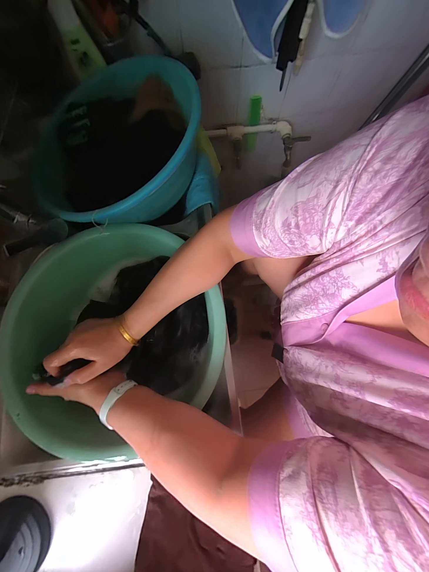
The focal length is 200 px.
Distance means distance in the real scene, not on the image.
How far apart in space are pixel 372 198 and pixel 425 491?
207 mm

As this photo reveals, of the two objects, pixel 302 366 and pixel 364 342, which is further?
pixel 302 366

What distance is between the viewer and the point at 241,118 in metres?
0.854

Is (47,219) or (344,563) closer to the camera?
(344,563)

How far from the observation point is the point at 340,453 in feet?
0.580

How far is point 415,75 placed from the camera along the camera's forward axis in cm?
49.4

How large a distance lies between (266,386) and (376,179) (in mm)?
1111

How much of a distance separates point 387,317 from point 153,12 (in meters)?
0.740

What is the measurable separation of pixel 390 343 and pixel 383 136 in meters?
0.183

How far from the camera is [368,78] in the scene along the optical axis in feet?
2.024

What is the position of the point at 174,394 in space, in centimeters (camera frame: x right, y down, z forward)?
(-8.0, 21.9, 40.4)

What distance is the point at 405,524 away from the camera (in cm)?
12.2

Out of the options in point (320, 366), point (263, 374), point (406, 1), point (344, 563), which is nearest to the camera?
point (344, 563)

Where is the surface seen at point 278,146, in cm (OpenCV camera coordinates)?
(25.0, -53.9, 77.0)

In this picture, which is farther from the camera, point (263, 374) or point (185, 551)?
point (263, 374)

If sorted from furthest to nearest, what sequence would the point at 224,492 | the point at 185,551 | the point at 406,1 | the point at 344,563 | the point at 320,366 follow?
the point at 406,1 > the point at 185,551 > the point at 320,366 > the point at 224,492 > the point at 344,563

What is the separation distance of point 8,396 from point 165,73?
0.637 m

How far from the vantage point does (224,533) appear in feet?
0.654

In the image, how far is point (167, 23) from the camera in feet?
1.469

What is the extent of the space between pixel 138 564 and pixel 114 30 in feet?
2.966

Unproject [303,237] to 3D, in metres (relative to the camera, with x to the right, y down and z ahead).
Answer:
(0.103, -0.056, 0.229)

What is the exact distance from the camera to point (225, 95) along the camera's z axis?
0.694 m

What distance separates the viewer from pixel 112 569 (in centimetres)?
29.6
